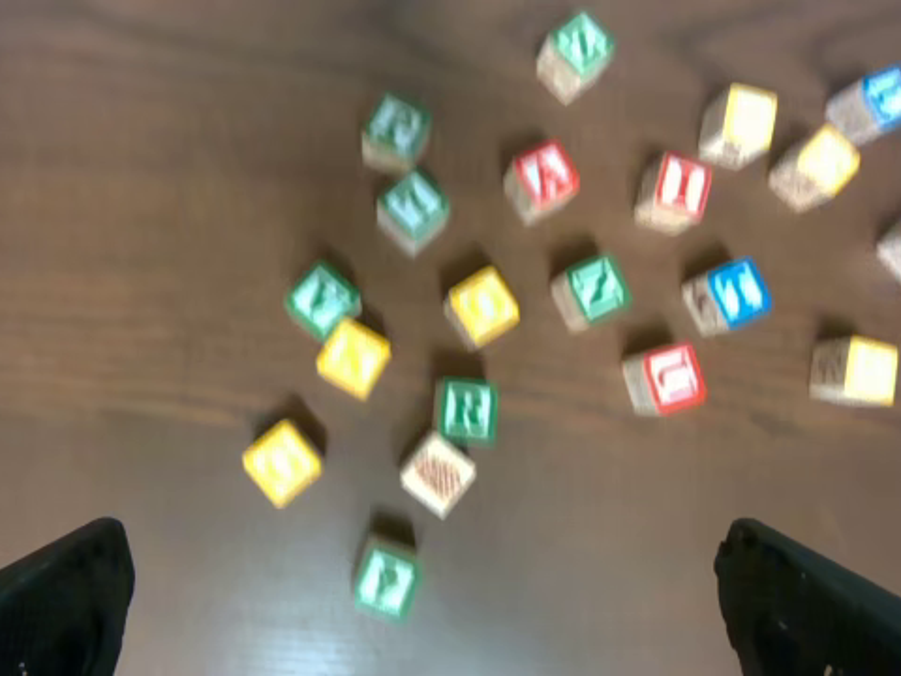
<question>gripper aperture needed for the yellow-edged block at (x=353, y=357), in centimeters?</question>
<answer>3.3cm</answer>
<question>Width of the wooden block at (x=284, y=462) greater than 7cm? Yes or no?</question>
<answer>no</answer>
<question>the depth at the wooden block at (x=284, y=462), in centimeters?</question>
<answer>31.4cm</answer>
